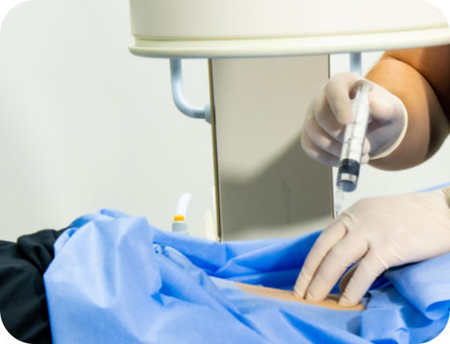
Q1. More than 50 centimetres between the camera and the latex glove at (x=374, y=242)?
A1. Yes.

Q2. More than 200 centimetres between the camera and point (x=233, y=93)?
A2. No.

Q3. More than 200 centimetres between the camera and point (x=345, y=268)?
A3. No.

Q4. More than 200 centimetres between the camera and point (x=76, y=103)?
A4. No.

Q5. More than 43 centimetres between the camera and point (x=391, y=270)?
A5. Yes.

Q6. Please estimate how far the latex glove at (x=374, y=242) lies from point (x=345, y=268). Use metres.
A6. ~0.042 metres.

